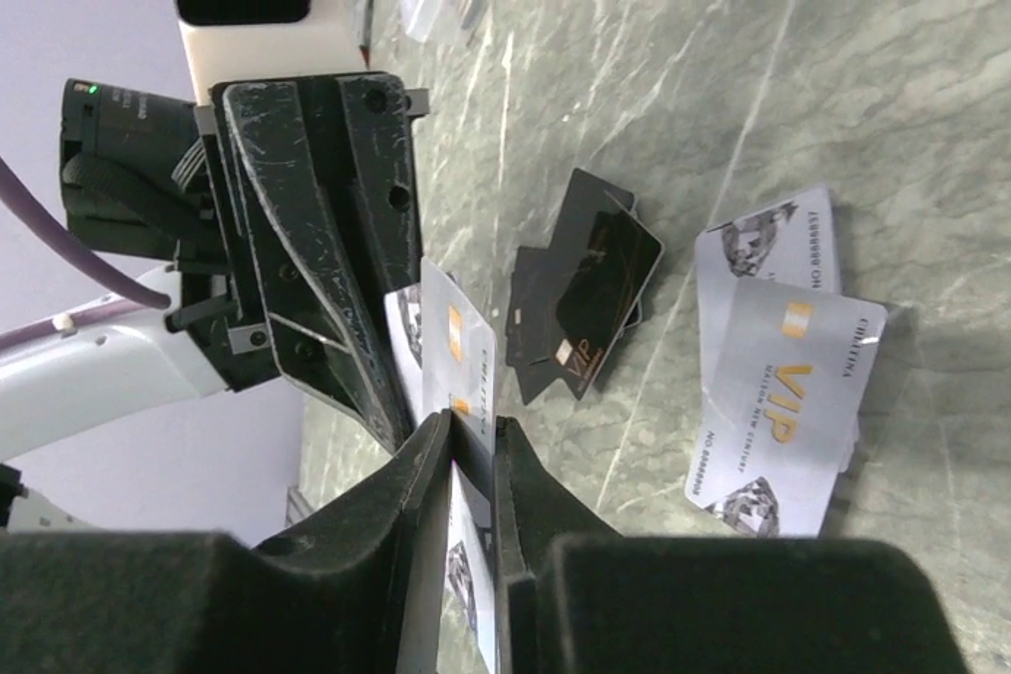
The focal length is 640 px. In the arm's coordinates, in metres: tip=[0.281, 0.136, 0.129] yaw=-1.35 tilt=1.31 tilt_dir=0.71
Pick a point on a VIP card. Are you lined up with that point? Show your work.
VIP card: pixel (786, 386)
Spot straight below the gripper: (787, 431)
Gap right in the image ≈ 0.001 m
Gap up in the image ≈ 0.014 m
Image right, in the arm's axes = (cos(yaw), sin(yaw)) = (cos(-1.35), sin(-1.35)) = (0.219, -0.976)
Image up, in the arm's axes = (-sin(yaw), cos(yaw)) = (0.976, 0.219)
Move = gap right × image right + gap up × image up = 0.001 × (0.219, -0.976) + 0.014 × (0.976, 0.219) = (0.014, 0.002) m
Target = tip + move = (0.281, 0.136) + (0.014, 0.002) = (0.295, 0.138) m
Distance to move = √(0.014² + 0.002²) = 0.014 m
Lined up (within 0.02 m)? 0.014 < 0.02, so yes
